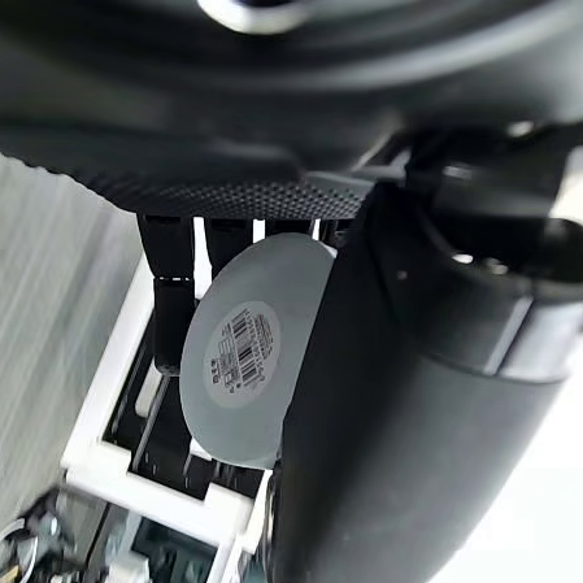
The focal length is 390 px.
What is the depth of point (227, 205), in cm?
9.4
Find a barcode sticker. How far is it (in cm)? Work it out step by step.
Position in the image: (244, 344)
Edge pixels: (242, 304), (242, 405)
Size in pixels = 405 - 304 = 101 px
Real size: about 2.9 cm
Depth = focal length * real size / size in pixels = 390 * 2.9 / 101 = 11.2 cm
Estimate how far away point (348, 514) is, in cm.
5.6
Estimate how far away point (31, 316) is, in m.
1.078
